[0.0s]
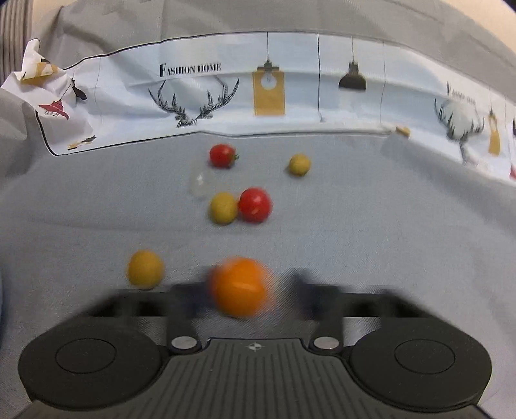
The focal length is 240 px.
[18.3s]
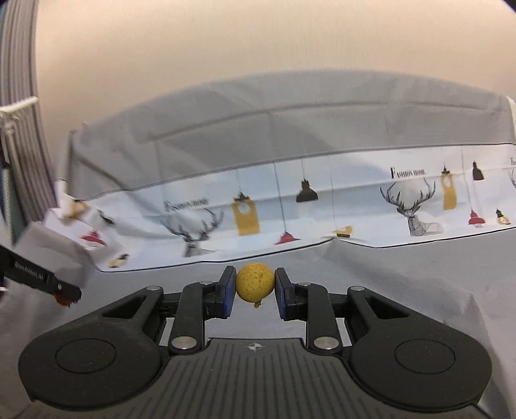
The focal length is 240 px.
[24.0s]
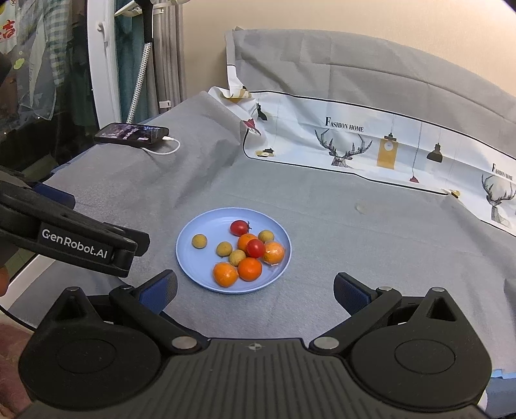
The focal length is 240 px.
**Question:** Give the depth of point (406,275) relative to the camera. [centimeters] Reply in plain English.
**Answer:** Point (406,275) sits about 38.3 centimeters away.

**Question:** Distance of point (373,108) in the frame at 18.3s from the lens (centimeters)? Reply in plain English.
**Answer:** 54.1 centimeters from the camera.

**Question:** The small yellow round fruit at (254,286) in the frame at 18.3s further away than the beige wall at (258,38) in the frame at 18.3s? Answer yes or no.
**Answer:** No.

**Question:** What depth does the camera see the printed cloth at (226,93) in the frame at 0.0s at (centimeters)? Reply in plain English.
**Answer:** Maybe 42.4 centimeters.

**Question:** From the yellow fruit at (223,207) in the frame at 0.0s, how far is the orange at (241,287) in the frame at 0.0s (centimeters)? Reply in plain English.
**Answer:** About 10.1 centimeters, straight-line.

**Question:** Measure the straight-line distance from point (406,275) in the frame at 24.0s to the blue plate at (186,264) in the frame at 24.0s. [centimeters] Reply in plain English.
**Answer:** 39.8 centimeters or so.

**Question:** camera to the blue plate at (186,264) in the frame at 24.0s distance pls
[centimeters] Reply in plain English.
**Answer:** Its depth is about 38.4 centimeters.

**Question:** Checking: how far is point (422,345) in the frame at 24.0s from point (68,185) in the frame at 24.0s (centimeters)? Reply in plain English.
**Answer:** About 43.8 centimeters, straight-line.

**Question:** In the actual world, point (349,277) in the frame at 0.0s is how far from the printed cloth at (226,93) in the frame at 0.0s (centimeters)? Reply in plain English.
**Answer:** Estimated: 40.4 centimeters.

